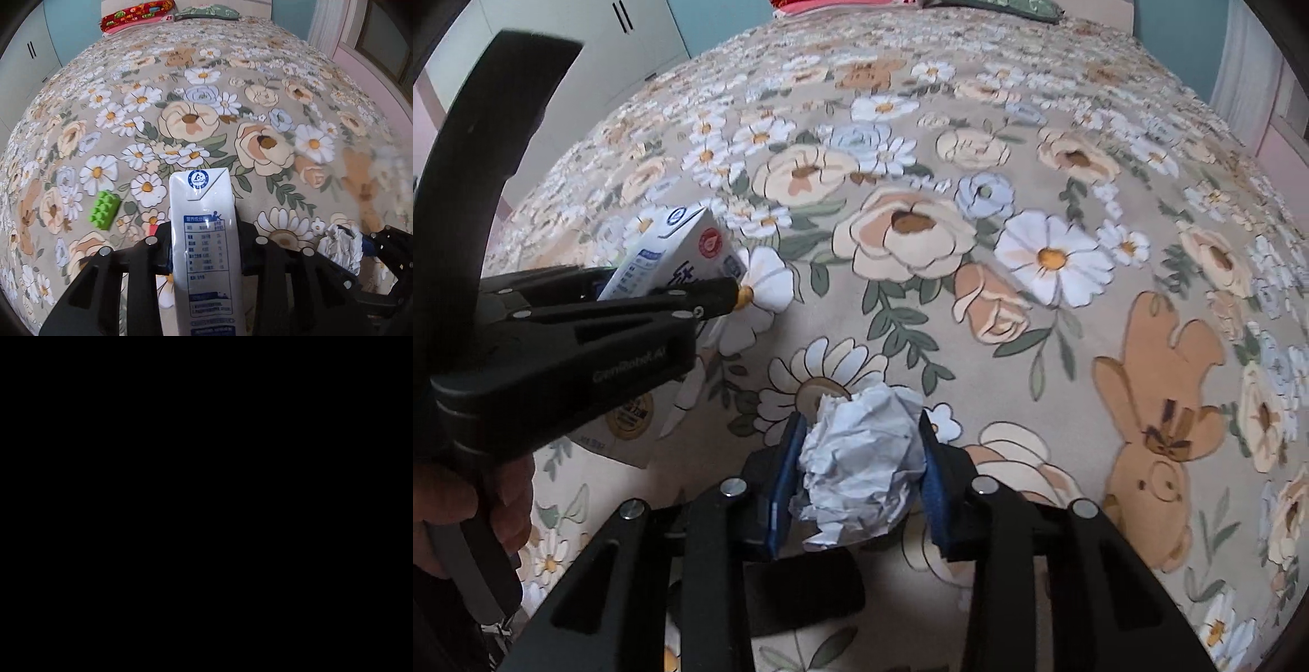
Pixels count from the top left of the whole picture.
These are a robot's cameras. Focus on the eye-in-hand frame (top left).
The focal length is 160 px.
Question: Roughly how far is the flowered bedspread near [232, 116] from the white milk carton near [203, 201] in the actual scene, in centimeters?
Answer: 17.5 cm

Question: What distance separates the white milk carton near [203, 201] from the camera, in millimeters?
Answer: 86 mm

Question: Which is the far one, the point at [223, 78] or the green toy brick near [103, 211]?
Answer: the point at [223, 78]

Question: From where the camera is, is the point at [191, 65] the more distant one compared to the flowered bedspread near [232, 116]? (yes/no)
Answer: yes

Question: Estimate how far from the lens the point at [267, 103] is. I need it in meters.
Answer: 0.244 m

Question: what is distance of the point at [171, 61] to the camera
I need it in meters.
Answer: 0.331 m

